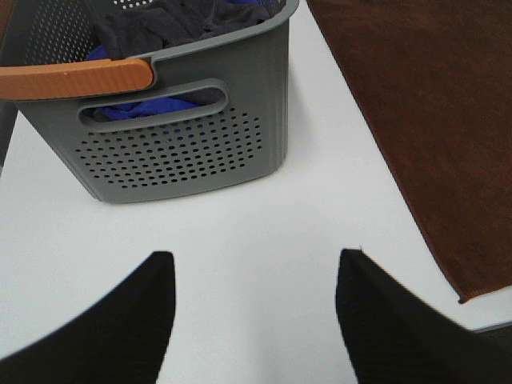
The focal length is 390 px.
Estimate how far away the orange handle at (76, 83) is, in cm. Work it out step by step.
Real size ≈ 2.5 cm
Edges: (75, 62), (77, 97)
Size in the image = √((77 - 75)² + (97 - 62)²) = 35 px
Distance from the camera = focal length × real size / size in the image = 390 × 2.5 / 35 = 27.9 cm
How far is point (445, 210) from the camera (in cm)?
40.2
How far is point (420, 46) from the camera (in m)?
0.566
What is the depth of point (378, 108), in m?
0.499
